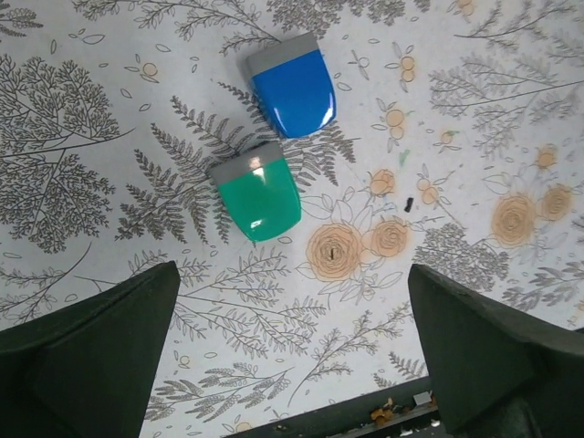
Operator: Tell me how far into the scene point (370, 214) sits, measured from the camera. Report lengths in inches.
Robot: Depth: 10.6 inches.
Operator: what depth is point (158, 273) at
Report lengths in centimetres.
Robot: 13.0 centimetres, roughly.
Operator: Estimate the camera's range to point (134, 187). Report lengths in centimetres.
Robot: Depth: 23.2 centimetres.
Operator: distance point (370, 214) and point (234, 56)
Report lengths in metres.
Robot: I'd say 0.134 metres.
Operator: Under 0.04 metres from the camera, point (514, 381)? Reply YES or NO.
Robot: NO
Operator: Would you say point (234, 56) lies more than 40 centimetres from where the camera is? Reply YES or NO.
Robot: NO
